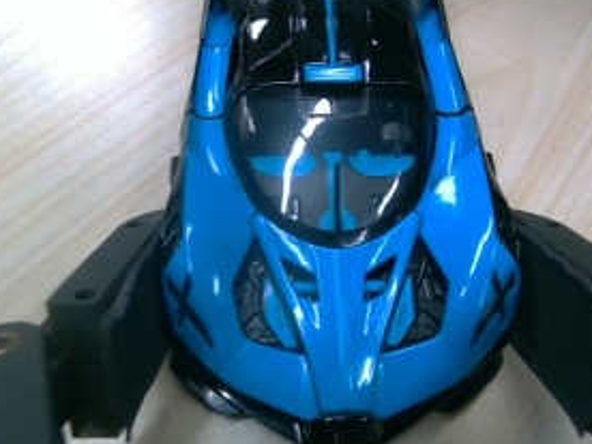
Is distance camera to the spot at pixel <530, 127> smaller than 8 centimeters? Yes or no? no
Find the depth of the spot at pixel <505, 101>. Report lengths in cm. I'd say 13.7 centimeters.
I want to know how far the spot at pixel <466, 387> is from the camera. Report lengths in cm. The camera is 8.3 centimeters from the spot at pixel <466, 387>.
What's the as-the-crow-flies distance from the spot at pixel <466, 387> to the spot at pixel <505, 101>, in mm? Around 90 millimeters, point to point.
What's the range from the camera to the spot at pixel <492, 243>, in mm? The camera is 79 millimeters from the spot at pixel <492, 243>.
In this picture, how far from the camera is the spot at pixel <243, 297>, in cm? Roughly 7.7 centimeters from the viewpoint.
